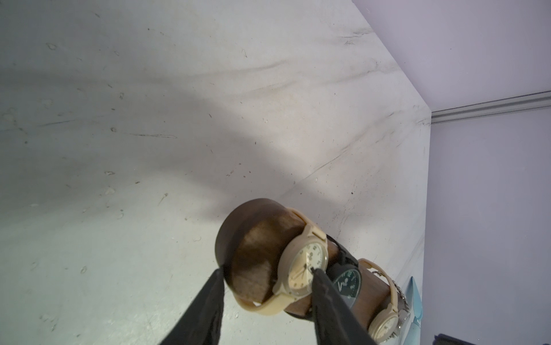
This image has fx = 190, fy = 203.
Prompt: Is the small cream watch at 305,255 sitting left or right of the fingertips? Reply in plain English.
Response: The small cream watch at 305,255 is positioned to the gripper's right.

